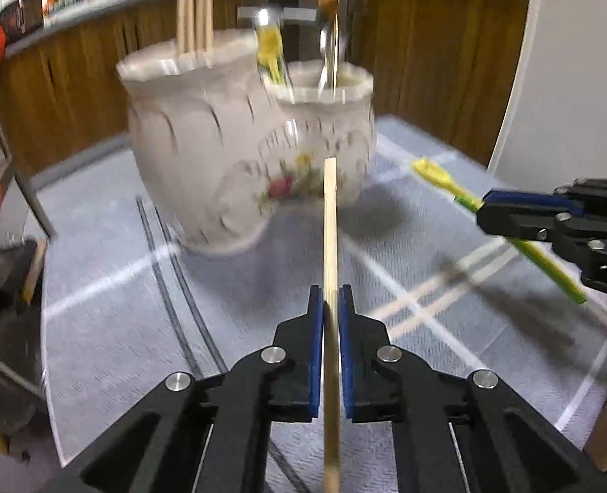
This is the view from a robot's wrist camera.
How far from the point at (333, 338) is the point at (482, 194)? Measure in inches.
around 8.9in

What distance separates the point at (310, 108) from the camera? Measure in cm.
around 17.2cm

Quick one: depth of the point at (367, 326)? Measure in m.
around 0.097m

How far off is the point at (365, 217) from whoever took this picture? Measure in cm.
around 23.5cm

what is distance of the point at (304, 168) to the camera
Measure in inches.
around 7.6in

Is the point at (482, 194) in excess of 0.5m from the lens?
no

